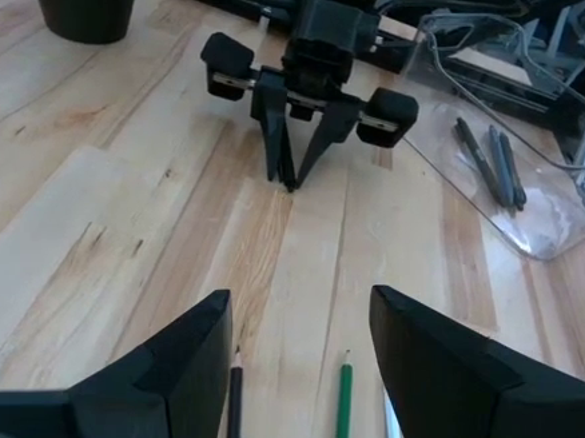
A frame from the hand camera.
**Question:** Which side of the dark pencil at (238, 393), right or left in the image, would need padding to protect it from a sideways knock against the green pencil at (342, 421)?
**Answer:** right

**Question:** Which direction, left or right, should a viewer glance to move from the dark pencil at (238, 393) over to the green pencil at (342, 421) in this picture?
**Answer:** right

